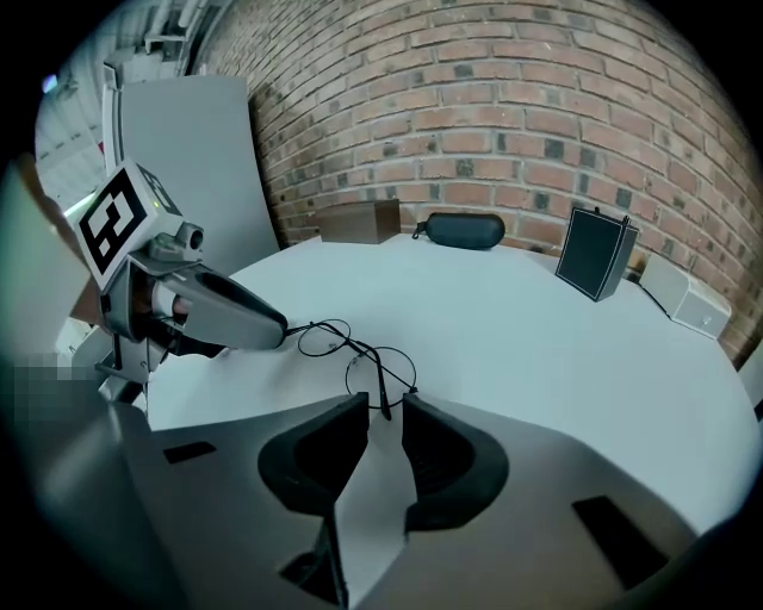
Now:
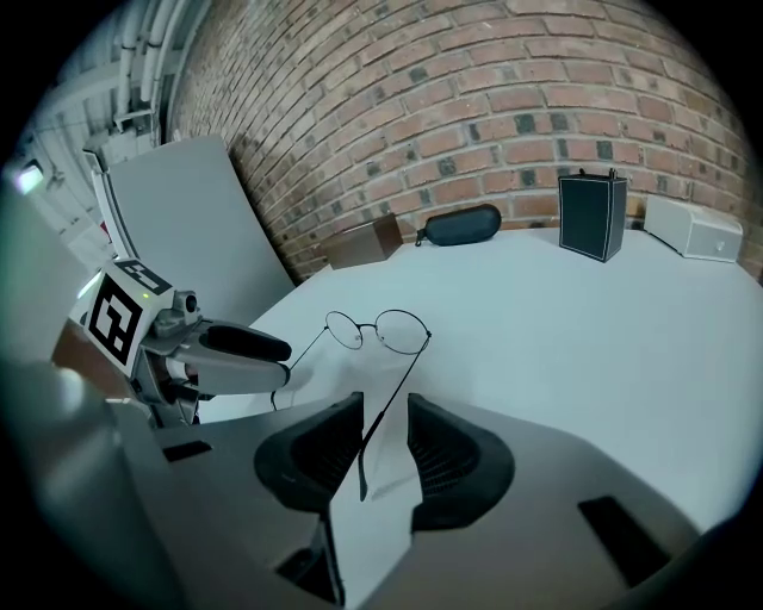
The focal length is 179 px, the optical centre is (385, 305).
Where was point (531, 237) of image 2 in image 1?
[528, 259]
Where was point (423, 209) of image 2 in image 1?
[429, 203]
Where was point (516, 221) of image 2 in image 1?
[518, 239]
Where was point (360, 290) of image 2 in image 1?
[344, 267]
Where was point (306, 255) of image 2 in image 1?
[299, 221]
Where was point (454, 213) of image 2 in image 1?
[460, 215]
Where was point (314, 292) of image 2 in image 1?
[299, 260]
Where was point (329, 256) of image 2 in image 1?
[322, 227]
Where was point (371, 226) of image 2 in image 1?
[372, 207]
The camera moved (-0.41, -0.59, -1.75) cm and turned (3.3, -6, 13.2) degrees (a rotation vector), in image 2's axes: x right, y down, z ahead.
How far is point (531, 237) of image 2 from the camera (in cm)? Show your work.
Same point in image 1: (528, 259)
Lens distortion: too large to triangulate
Estimated depth ≈ 29.1 cm
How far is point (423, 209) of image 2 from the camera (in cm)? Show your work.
Same point in image 1: (429, 203)
Lens distortion: too large to triangulate
Estimated depth ≈ 43.4 cm
